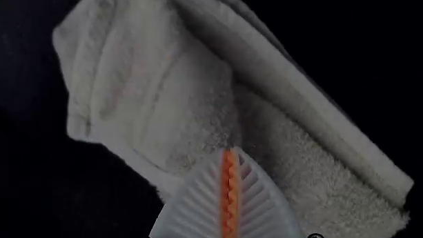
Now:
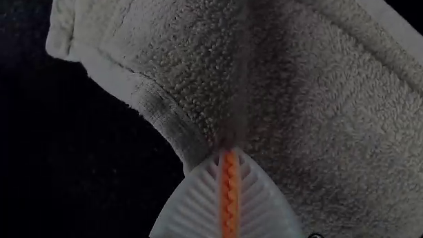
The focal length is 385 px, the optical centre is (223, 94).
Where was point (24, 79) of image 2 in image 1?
[36, 138]
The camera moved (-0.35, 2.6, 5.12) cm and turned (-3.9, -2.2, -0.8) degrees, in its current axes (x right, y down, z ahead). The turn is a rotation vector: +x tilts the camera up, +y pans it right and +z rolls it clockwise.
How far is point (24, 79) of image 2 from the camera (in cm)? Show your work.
Match in image 1: (36, 138)
Lens distortion: too large to triangulate
Depth by eye ≈ 24.0 cm
